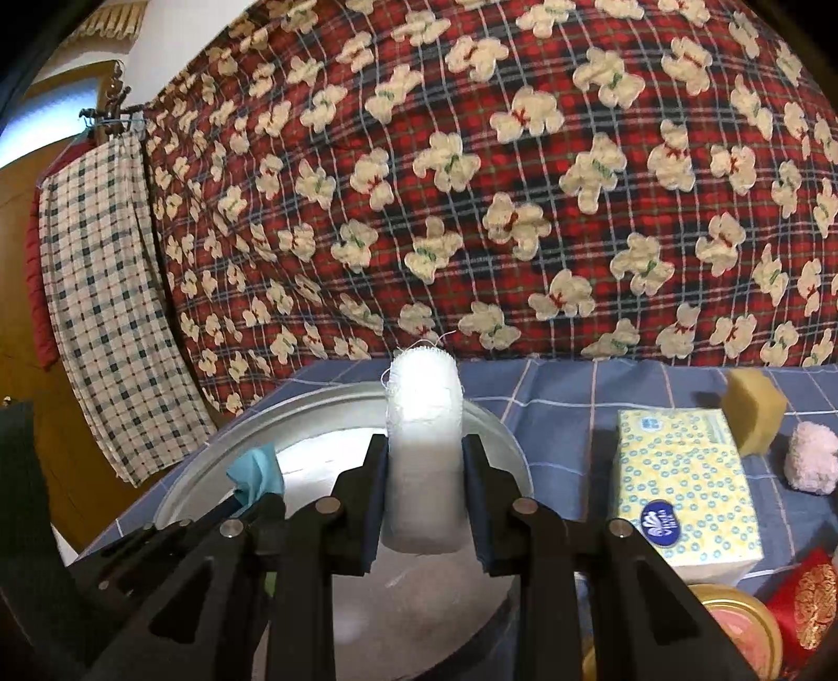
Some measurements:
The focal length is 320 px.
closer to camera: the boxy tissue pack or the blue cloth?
It's the boxy tissue pack.
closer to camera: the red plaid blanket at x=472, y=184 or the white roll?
It's the white roll.
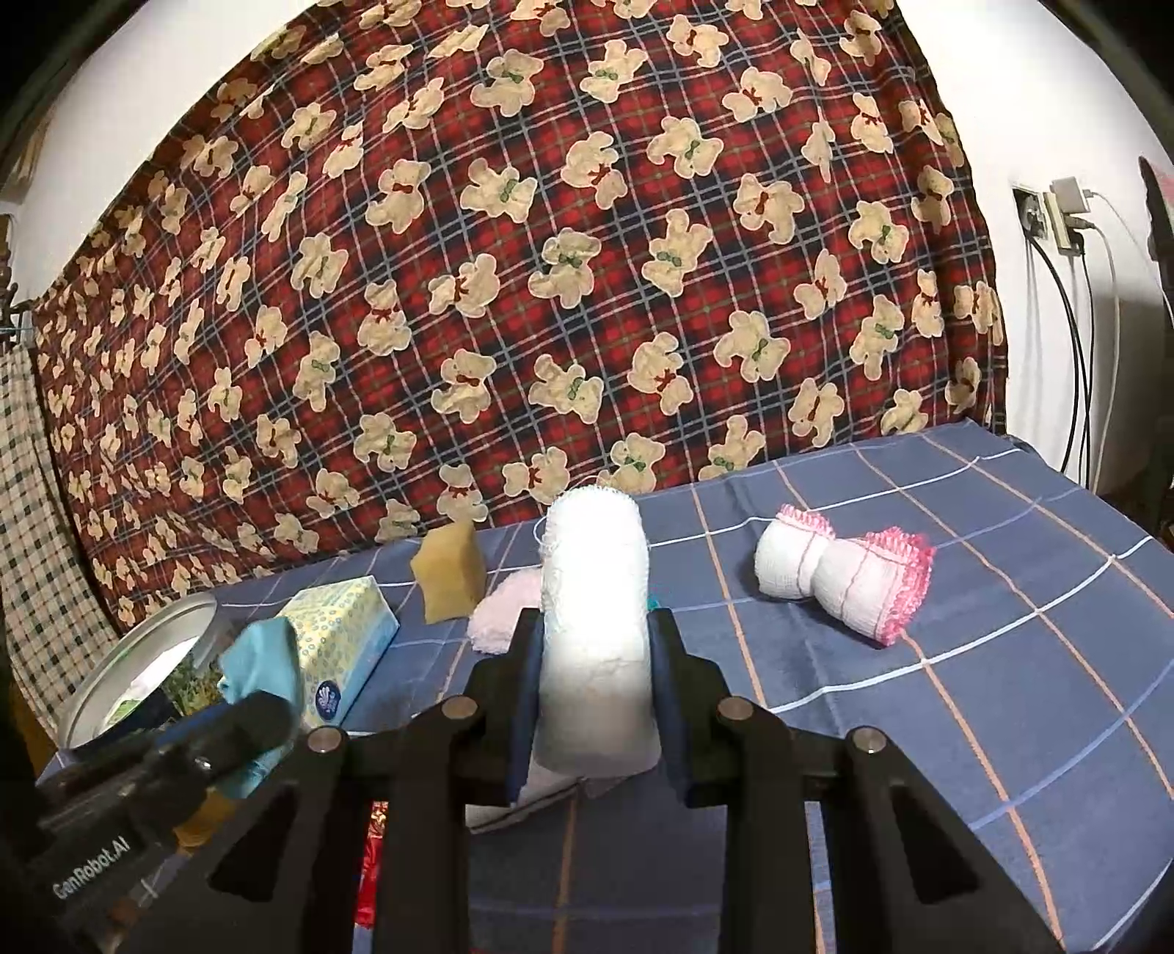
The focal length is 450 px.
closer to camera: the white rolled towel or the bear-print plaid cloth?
It's the white rolled towel.
